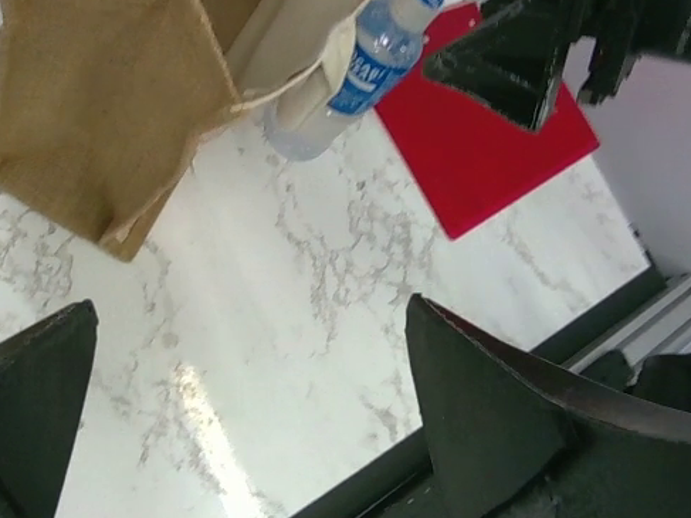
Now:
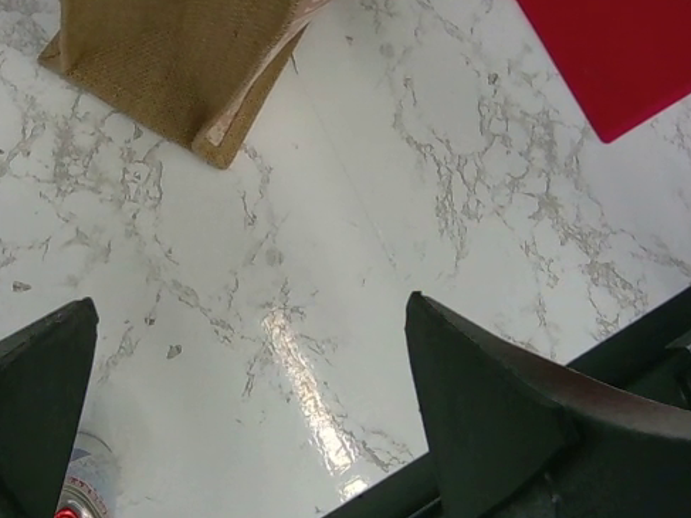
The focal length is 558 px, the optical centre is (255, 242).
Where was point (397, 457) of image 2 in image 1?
[274, 516]
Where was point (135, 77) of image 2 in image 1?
[51, 183]
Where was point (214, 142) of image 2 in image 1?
[120, 239]
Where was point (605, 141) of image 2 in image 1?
[451, 238]
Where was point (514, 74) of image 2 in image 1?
[378, 182]
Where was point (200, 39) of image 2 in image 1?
[109, 162]
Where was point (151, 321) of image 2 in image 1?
hidden
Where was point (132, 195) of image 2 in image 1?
[44, 285]
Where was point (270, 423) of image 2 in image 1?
[162, 490]
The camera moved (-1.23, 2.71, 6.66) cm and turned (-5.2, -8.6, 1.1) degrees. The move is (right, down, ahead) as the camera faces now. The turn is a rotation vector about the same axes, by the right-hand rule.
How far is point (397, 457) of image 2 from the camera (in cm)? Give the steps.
In image 1: (274, 516)
Lens distortion: small
With the camera's turn undone = (274, 516) rotated by (5.2, 8.6, -1.1) degrees = (361, 458)
Disparity in x = 361 - 397 = -36 px
Pixels from centre = 361 - 255 = 106 px
Depth = (focal length · move right - pixels from centre · move ahead) / disparity = (558 · (-1.23) - 106 · 6.66) / (-36) = (-686.34 - 705.96) / (-36) = -1392.3 / (-36) = 38.7 cm
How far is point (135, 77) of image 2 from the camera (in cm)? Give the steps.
In image 1: (51, 183)
Lens distortion: small
With the camera's turn undone = (51, 183) rotated by (5.2, 8.6, -1.1) degrees = (138, 138)
Disparity in y = 138 - 77 = 61 px
Pixels from centre = 138 - 242 = -104 px
Depth = (focal length · move down - pixels from centre · move ahead) / disparity = (558 · 2.71 - (-104) · 6.66) / 61 = (1512.18 - (-692.64)) / 61 = 2204.82 / 61 = 36.1 cm
